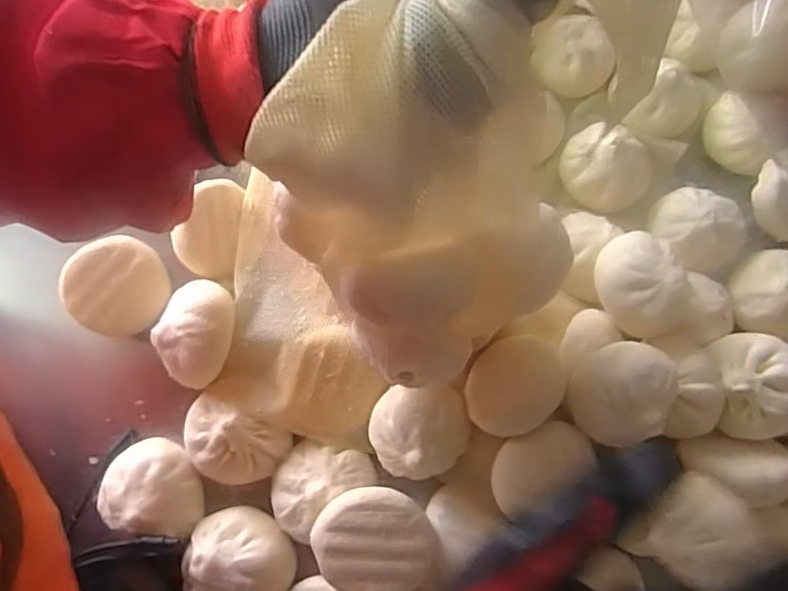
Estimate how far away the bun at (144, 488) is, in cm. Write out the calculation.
Edges: (97, 496), (204, 495)
Physical size ≈ 8.1 cm
Size in the image = √((204 - 97)² + (496 - 495)²) = 107 px
Focal length ≈ 600 px
Distance = focal length · physical size / size in the image = 600 · 8.1 / 107 = 45.4 cm
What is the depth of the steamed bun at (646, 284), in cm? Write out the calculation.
Edges: (640, 230), (640, 338)
Physical size ≈ 7.9 cm
Size in the image = 338 - 230 = 108 px
Distance = focal length · physical size / size in the image = 600 · 7.9 / 108 = 43.9 cm
